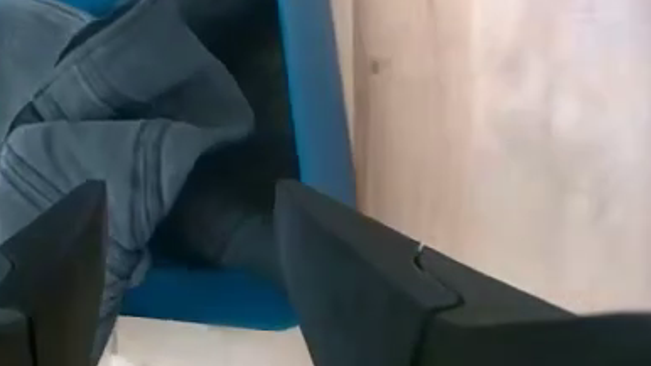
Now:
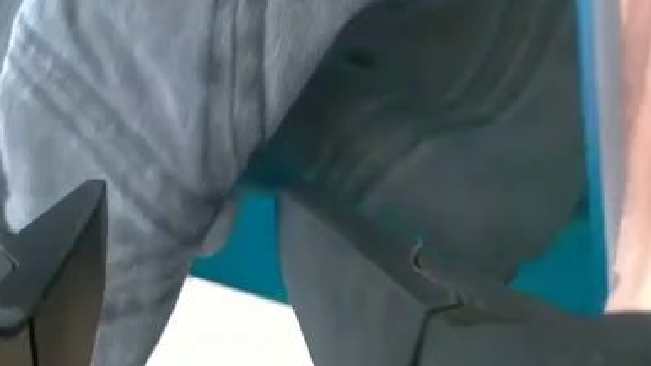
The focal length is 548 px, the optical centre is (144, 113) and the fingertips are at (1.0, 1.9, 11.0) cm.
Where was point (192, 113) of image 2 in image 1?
[124, 205]
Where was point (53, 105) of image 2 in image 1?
[34, 204]
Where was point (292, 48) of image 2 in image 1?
[176, 171]
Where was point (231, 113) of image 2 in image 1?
[145, 205]
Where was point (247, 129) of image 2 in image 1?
[153, 214]
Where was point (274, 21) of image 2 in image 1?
[166, 156]
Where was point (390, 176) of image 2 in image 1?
[234, 238]
